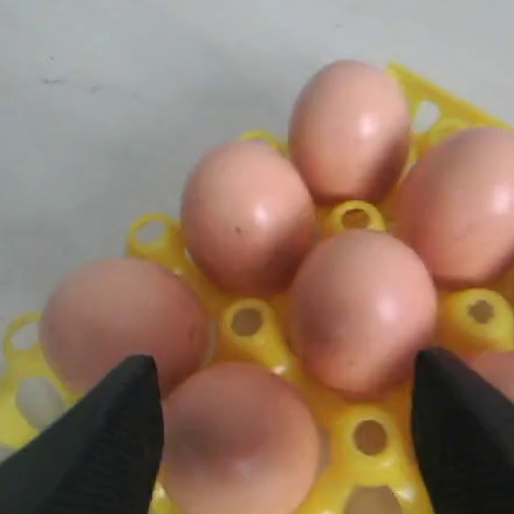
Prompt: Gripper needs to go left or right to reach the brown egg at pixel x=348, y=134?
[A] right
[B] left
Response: [A] right

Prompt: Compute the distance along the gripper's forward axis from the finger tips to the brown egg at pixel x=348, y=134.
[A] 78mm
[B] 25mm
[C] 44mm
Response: [A] 78mm

